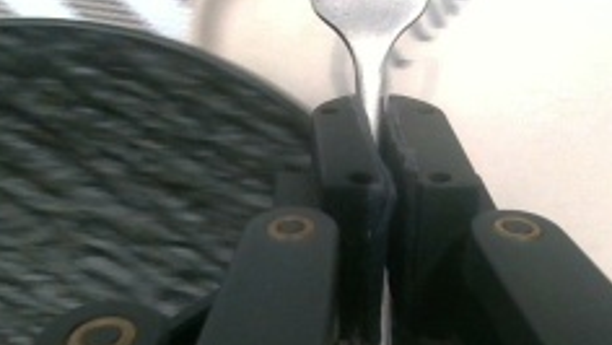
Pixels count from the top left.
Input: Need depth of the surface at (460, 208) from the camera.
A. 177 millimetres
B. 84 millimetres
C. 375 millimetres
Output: B.
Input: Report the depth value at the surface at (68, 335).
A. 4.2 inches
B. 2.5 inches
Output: B.
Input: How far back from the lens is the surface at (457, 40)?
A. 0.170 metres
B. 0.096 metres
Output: A.
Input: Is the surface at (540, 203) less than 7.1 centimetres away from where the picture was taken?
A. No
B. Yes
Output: A.
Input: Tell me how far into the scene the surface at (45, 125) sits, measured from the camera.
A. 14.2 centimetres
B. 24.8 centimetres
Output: A.
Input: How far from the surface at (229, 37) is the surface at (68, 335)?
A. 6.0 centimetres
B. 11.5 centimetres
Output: B.
